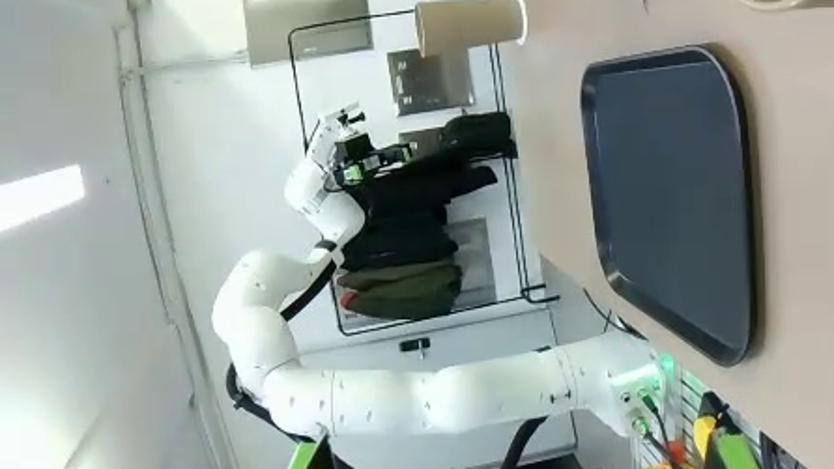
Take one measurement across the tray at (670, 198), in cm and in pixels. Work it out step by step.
True size ≈ 26.5 cm
Opposite edges: (657, 53), (689, 342)
Apparent size = √((689 − 657)² + (342 − 53)²) = 291 px
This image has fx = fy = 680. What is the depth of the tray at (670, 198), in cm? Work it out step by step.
Distance = focal length × true size / apparent size = 680 × 26.5 / 291 = 61.9 cm
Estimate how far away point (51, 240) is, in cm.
244.9
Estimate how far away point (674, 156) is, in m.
0.594
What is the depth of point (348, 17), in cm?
395.3
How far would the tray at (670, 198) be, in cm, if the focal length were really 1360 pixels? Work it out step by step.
Distance = focal length × true size / apparent size = 1360 × 26.5 / 291 = 123.8 cm
